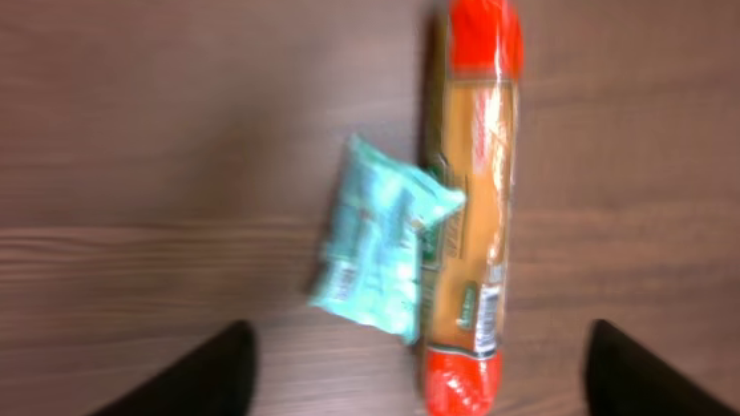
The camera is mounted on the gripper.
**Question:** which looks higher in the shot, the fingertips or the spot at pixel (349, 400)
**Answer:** the fingertips

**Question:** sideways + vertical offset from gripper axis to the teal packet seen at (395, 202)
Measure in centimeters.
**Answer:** 1.2 left, 6.8 down

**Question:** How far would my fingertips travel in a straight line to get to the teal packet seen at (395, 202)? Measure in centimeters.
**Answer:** 20.9

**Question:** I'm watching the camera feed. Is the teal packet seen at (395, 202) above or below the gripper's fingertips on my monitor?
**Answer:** above

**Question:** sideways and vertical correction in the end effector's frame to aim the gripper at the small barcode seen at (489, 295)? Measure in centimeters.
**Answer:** 5.3 right, 12.4 down

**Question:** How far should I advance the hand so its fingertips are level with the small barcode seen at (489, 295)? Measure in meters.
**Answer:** 0.166

